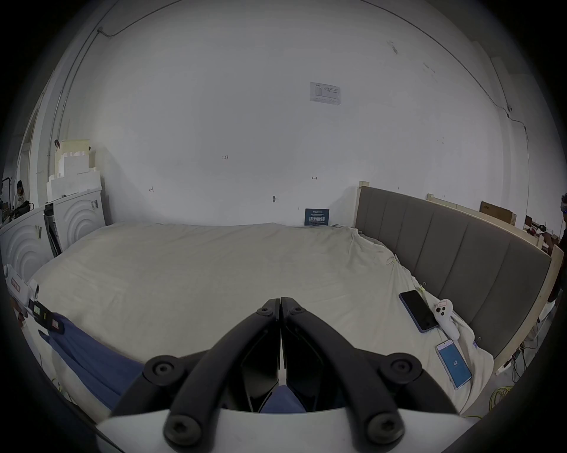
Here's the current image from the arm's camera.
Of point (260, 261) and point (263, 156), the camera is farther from point (263, 156).
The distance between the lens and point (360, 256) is 0.69 metres.
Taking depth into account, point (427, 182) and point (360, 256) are 1.23 metres apart.
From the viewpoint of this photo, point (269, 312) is 0.08 metres away.
